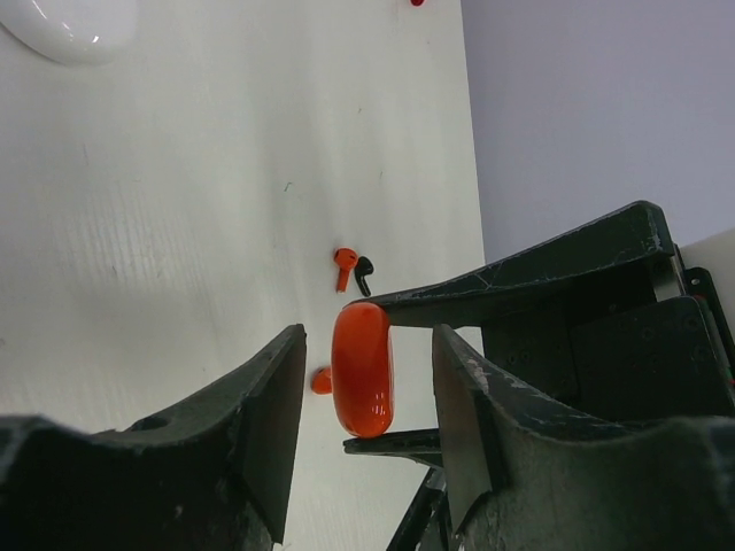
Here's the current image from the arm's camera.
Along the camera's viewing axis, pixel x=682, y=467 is 3.3 cm out.
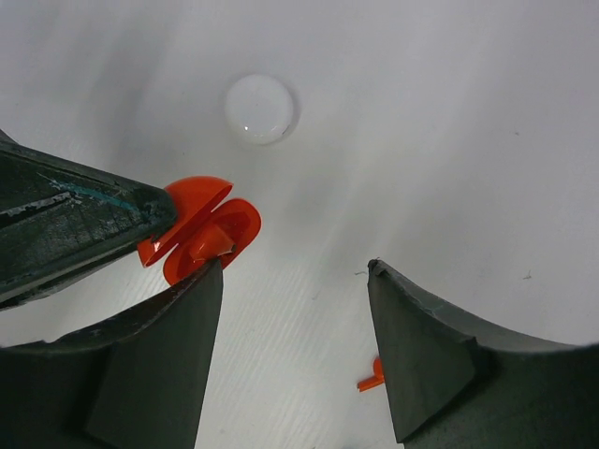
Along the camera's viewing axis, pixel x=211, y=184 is 14.0 cm out.
